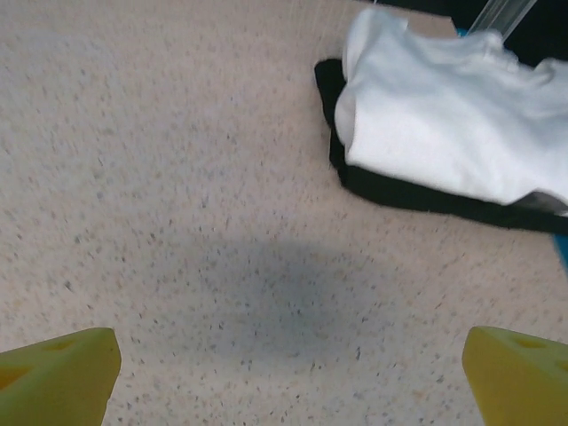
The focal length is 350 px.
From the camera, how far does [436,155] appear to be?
8.76 inches

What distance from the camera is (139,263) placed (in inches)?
9.09

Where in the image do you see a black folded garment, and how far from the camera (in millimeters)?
(399, 198), 254 millimeters

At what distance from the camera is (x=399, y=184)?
0.248m

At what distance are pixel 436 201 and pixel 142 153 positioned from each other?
0.230 metres

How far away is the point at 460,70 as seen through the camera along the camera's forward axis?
256 millimetres

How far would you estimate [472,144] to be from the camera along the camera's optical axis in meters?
0.221

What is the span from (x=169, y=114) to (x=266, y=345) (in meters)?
0.208

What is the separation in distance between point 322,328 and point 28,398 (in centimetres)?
18.8

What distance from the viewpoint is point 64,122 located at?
0.901 ft

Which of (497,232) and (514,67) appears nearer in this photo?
(514,67)

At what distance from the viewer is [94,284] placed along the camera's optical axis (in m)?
0.218

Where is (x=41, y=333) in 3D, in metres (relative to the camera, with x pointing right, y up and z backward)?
(-0.141, -0.068, -0.199)

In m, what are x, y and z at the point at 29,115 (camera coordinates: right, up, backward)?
(-0.202, 0.080, -0.272)

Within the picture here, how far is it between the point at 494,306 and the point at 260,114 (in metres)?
0.253

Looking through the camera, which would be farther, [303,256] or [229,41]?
[229,41]

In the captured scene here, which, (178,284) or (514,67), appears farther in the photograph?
(514,67)

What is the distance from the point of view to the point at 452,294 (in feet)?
0.872
